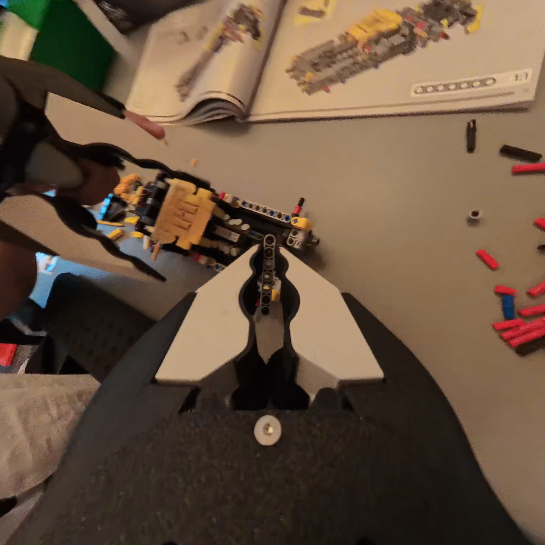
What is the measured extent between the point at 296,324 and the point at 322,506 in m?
0.047

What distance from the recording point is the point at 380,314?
0.627 ft

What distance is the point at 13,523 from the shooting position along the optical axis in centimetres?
17.7

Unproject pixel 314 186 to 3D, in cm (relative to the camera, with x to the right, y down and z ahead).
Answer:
(4.3, -8.7, 23.3)

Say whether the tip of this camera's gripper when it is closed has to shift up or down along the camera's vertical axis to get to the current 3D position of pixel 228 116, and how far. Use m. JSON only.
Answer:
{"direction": "up", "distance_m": 0.188}

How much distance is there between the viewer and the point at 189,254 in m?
0.283

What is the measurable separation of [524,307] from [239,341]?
20.0 cm

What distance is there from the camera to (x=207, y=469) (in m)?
0.044

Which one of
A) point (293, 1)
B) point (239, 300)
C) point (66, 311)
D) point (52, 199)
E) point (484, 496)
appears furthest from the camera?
point (66, 311)

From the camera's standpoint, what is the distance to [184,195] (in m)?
0.213

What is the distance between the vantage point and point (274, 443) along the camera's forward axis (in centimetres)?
4.8

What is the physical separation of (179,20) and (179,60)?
84 millimetres

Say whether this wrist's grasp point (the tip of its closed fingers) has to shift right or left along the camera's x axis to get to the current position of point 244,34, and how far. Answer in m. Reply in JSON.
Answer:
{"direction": "left", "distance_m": 0.031}

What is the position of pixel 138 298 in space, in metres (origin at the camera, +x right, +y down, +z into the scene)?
(-0.182, 0.035, 0.312)

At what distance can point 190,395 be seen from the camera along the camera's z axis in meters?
0.060

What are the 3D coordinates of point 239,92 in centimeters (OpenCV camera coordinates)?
(-3.8, -20.3, 25.8)

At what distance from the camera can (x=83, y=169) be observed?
166mm

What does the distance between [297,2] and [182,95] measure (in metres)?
0.184

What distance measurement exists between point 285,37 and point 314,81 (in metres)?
0.084

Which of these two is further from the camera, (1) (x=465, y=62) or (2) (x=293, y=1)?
(2) (x=293, y=1)

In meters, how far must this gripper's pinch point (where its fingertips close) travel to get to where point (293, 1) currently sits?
0.338

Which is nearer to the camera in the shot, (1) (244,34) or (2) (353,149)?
(2) (353,149)

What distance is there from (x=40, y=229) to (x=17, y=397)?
21.5 centimetres

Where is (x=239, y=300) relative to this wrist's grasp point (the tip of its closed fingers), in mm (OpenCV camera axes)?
(-12, 26, -61)

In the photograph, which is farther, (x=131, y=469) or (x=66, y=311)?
(x=66, y=311)

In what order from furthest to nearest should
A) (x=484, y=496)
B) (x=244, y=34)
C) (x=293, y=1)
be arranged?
(x=293, y=1) > (x=244, y=34) > (x=484, y=496)

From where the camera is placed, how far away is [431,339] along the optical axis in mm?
174
